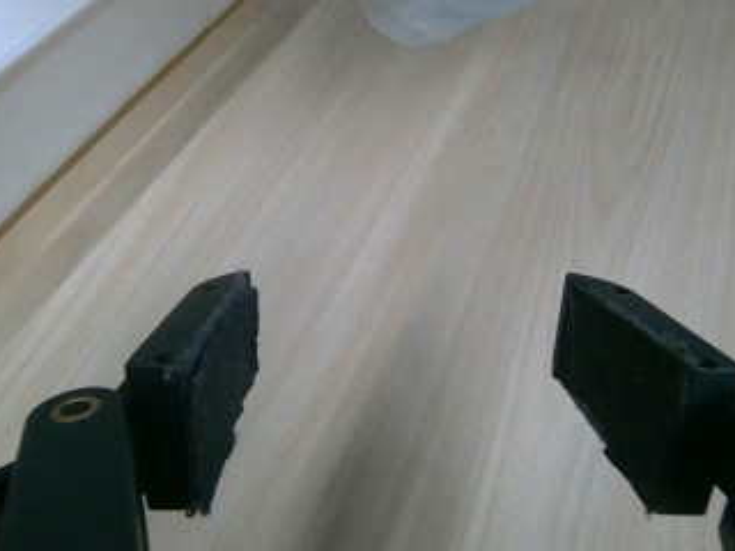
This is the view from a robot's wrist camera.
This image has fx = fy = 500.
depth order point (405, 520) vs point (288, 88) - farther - point (288, 88)
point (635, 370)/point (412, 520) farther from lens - point (412, 520)
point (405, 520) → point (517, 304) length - 3in
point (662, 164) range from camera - 8in
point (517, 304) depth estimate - 7in
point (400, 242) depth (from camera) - 7in
